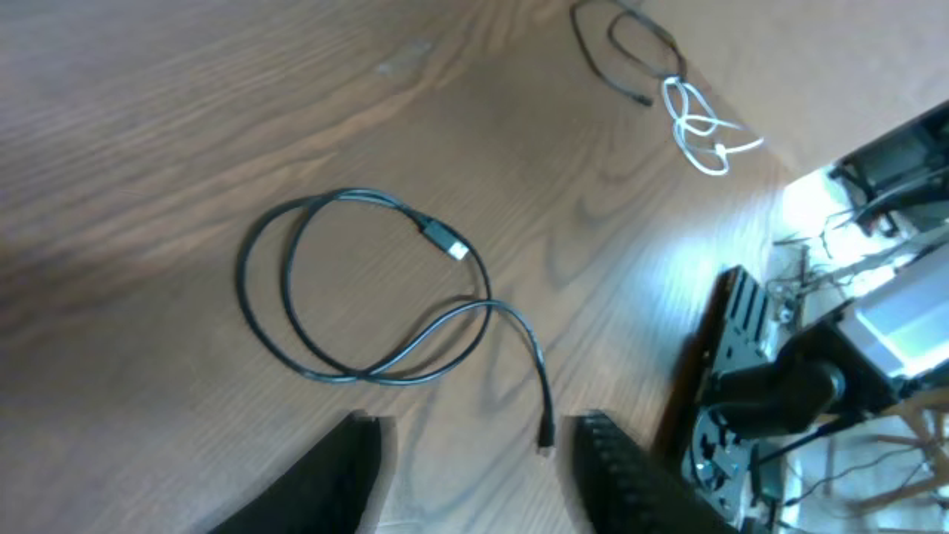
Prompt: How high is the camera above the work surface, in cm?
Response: 32.8

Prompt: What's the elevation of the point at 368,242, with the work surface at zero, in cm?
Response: 0.0

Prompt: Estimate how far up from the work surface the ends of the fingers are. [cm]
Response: 23.9

